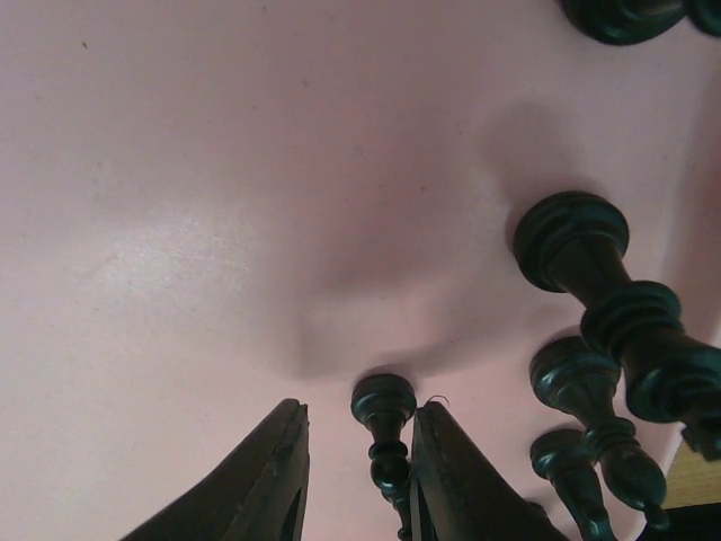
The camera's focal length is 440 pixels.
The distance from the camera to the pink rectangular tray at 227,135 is seven centimetres.
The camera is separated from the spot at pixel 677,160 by eight centimetres.
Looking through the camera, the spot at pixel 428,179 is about eight centimetres away.
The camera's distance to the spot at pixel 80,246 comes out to eight centimetres.
